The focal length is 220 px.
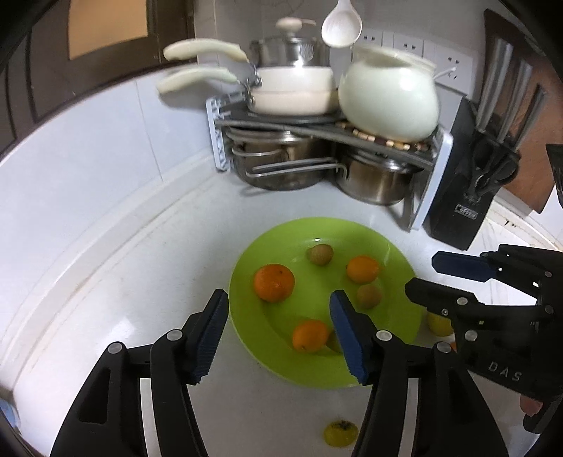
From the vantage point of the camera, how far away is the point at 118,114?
0.218 metres

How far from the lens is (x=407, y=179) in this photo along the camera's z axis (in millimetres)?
320

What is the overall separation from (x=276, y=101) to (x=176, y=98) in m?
0.180

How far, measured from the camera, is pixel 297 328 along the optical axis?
0.187 m

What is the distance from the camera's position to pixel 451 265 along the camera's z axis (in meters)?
0.129

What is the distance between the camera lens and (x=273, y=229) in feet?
0.946

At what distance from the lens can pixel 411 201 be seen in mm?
354

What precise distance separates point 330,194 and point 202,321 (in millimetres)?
343

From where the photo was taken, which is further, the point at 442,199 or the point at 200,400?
the point at 442,199

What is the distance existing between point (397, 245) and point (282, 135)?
0.784ft

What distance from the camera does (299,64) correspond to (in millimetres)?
255

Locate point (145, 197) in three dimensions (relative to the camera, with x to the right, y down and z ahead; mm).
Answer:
(-232, -72, 320)

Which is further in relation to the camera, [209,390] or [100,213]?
[100,213]

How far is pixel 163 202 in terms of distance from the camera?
356 mm

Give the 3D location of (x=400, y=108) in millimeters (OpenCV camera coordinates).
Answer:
(146, -158, 197)

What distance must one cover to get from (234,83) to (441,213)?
1.295ft

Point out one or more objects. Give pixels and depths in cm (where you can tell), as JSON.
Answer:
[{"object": "white counter", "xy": [140, 267], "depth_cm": 27.0}, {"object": "small orange", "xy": [309, 336], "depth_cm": 17.8}, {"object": "yellow fruit", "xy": [340, 433]}]

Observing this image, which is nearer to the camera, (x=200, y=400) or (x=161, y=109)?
(x=200, y=400)
